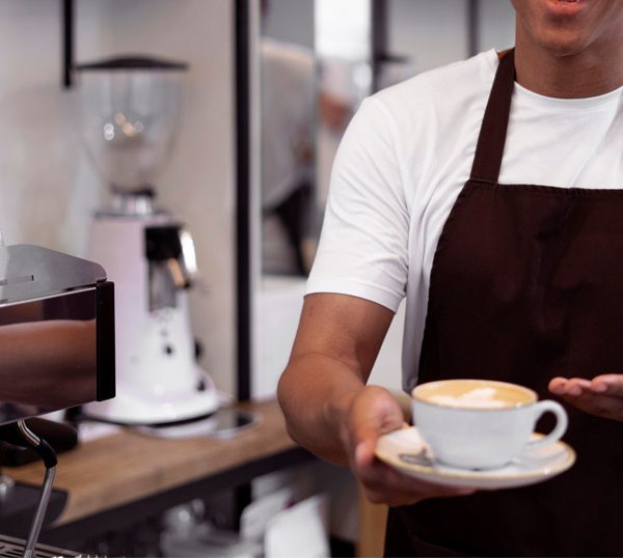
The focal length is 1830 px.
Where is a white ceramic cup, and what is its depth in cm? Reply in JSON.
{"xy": [480, 421], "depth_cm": 138.0}
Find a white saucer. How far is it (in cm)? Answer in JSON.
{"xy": [506, 476], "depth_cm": 134.4}
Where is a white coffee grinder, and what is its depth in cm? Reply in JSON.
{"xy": [142, 245], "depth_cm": 291.5}
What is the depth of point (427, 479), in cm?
135.8
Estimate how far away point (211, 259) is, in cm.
321.9
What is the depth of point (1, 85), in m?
3.02
